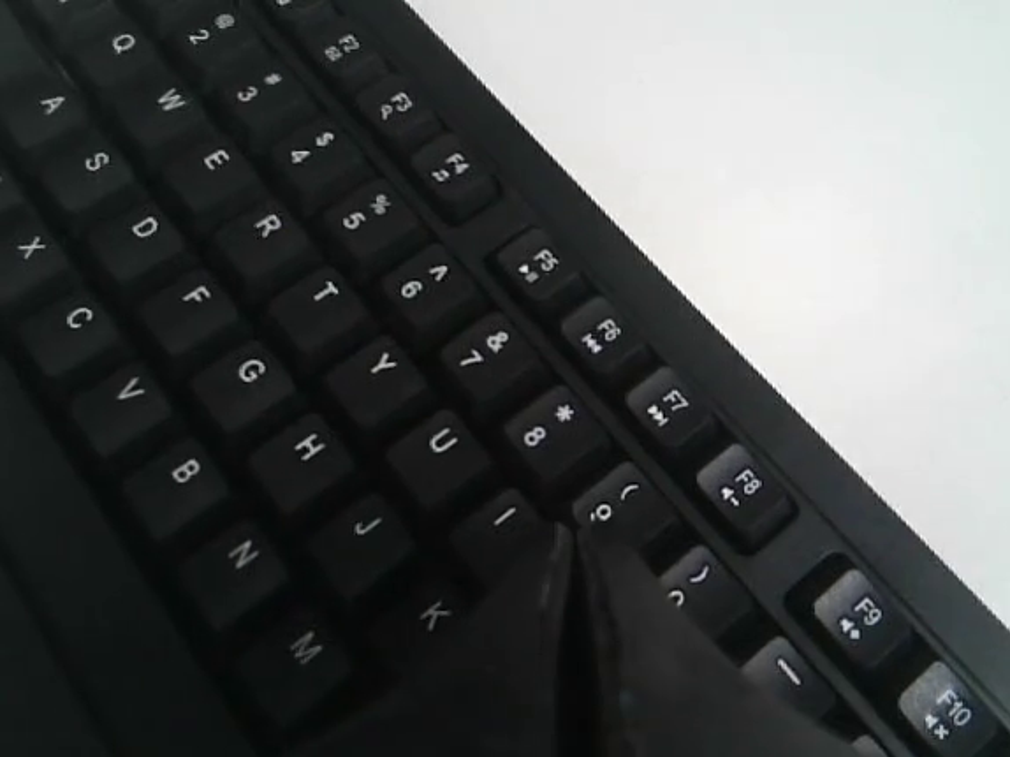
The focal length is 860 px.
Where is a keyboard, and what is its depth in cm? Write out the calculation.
Position in the image: (326, 361)
Edge pixels: (218, 692), (675, 331)
Apparent size = √((675 - 218)² + (692 - 331)²) = 582 px
Physical size ≈ 10.2 cm
Depth = focal length × physical size / apparent size = 860 × 10.2 / 582 = 15.1 cm
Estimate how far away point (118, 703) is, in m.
0.140
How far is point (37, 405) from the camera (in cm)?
15.9
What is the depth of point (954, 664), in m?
0.147
